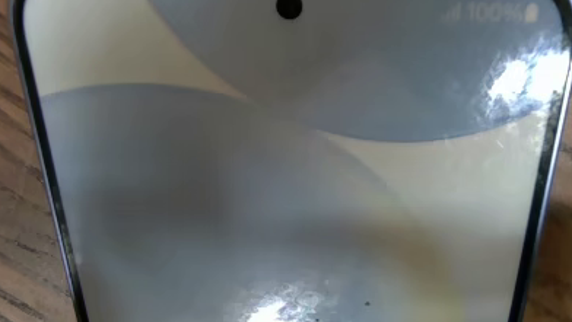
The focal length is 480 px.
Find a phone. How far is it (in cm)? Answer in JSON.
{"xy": [296, 111], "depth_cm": 6.9}
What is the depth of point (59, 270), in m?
0.088
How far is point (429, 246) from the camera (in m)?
0.078
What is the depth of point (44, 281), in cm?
8.9
